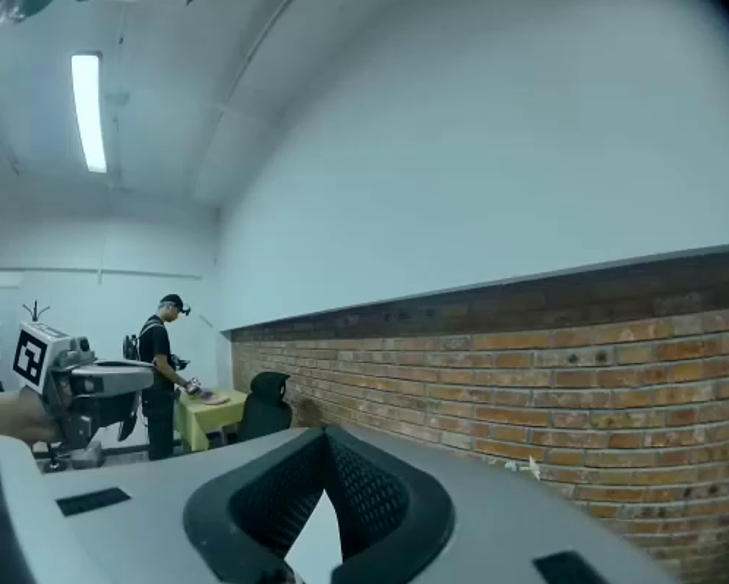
| the spot at (179, 300) distance from viewpoint | 161 centimeters |
| the spot at (220, 249) vs the table at (202, 417) depth delta | 120 centimeters |
| real distance the table at (202, 417) to the spot at (179, 318) | 141 centimeters |
| the spot at (204, 385) z-depth | 203 centimeters |
| real distance the spot at (311, 151) to the spot at (220, 249) | 197 centimeters |
| camera depth of the spot at (290, 240) | 126 centimeters |
| measured depth of the spot at (163, 439) | 105 centimeters |
| the spot at (311, 151) compared to the spot at (179, 318), nearer | the spot at (311, 151) |
